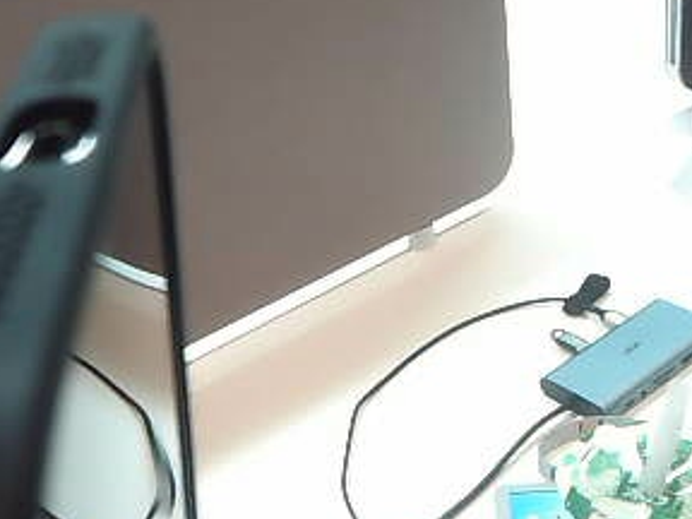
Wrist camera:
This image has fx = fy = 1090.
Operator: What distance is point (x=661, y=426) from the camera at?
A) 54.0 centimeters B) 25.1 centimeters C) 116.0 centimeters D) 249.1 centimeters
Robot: A)
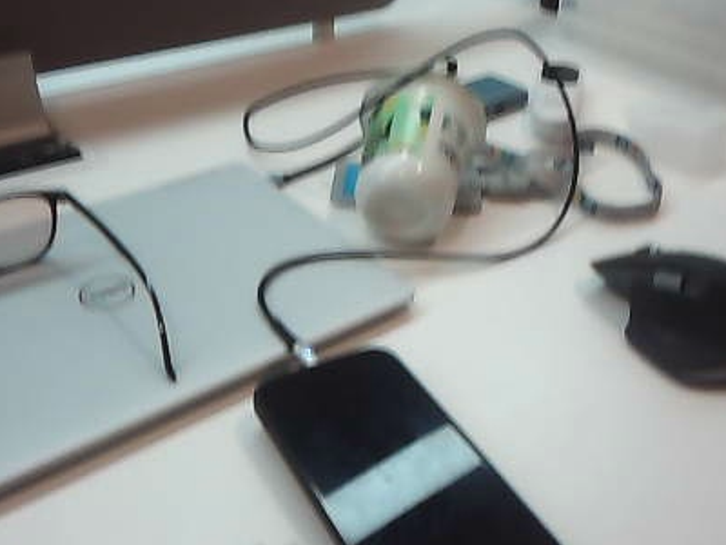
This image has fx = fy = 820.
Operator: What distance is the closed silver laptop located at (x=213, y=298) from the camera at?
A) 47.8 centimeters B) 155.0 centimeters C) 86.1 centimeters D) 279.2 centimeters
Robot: A)
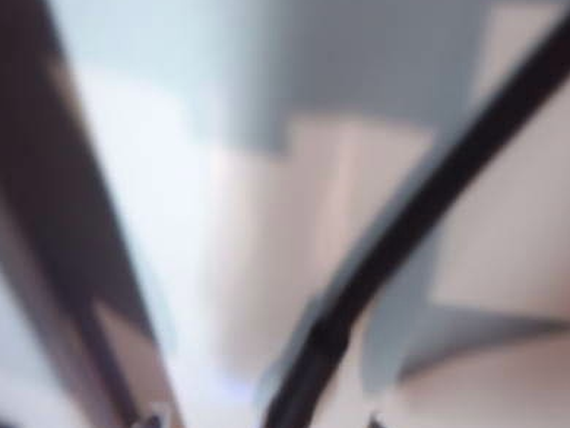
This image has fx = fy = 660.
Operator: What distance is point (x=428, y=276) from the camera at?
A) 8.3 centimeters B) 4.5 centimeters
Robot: A)
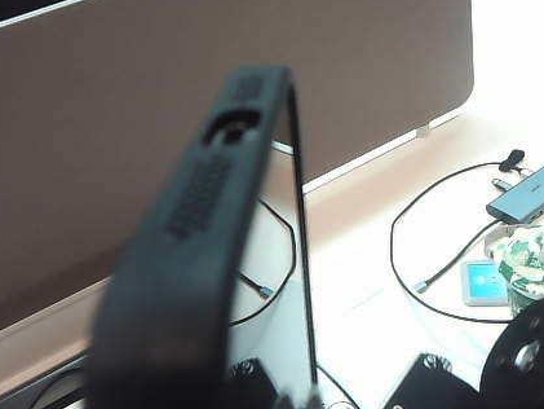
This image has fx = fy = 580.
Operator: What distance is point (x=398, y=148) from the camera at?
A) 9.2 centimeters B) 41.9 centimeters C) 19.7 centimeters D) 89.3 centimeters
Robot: D)
